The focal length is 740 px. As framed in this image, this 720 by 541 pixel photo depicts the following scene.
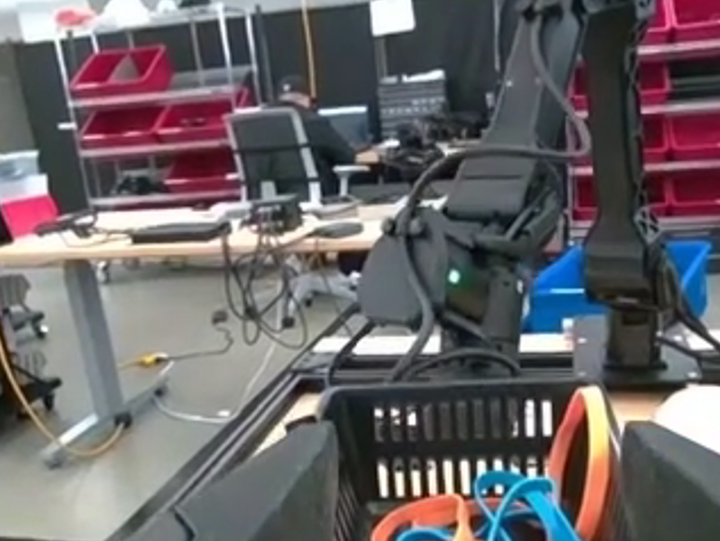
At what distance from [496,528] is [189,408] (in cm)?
286.0

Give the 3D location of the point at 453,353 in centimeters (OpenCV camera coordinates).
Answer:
(6.2, 5.5, 47.7)

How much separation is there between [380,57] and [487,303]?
13.797 ft

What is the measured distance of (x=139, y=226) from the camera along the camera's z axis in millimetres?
2504

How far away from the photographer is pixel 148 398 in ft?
10.083

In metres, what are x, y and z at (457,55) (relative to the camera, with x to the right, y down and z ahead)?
(0.582, -1.249, 4.384)

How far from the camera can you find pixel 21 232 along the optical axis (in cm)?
253.4

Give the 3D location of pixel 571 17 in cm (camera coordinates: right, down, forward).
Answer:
(16.1, -19.1, 56.2)

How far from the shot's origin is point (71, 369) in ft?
10.900

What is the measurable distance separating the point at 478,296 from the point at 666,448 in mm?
391

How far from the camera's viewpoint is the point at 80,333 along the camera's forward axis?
2.811 meters

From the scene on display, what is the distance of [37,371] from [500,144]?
119.89 inches

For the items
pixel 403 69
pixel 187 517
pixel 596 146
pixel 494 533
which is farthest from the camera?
pixel 403 69

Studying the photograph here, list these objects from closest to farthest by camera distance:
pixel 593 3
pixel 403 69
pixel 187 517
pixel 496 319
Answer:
pixel 187 517, pixel 496 319, pixel 593 3, pixel 403 69

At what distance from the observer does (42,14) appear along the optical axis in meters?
5.205

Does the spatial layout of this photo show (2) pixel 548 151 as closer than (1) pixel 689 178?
Yes

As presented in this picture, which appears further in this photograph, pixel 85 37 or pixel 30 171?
pixel 85 37

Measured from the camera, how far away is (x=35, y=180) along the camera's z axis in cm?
273.8

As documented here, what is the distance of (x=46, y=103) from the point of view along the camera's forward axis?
5099 mm

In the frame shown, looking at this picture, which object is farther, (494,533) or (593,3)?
(593,3)

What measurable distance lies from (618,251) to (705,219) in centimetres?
331.0

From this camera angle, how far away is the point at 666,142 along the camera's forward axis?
3701mm

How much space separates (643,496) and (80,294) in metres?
2.831
